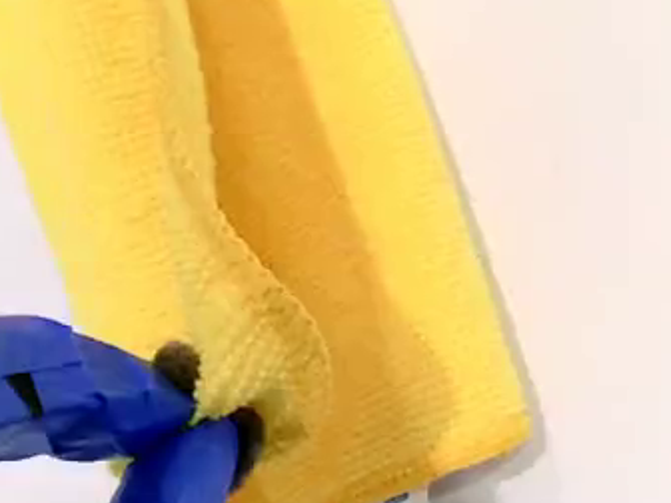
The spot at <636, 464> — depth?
I'd say 15.8 centimeters.

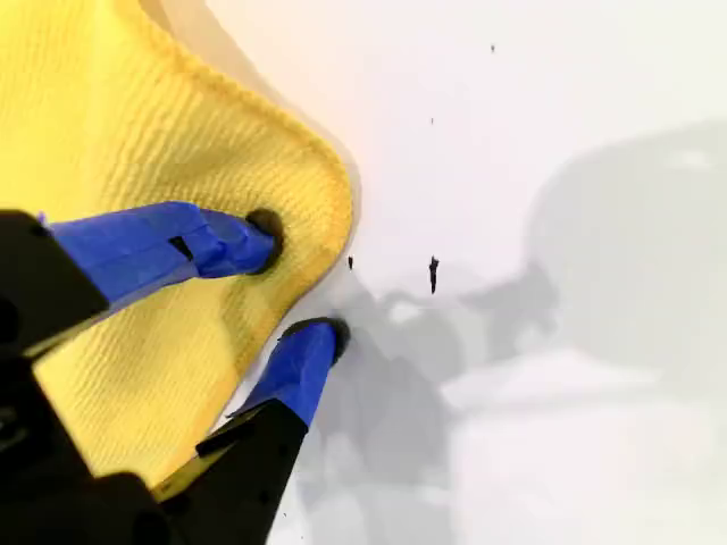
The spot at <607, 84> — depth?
I'd say 12.1 centimeters.

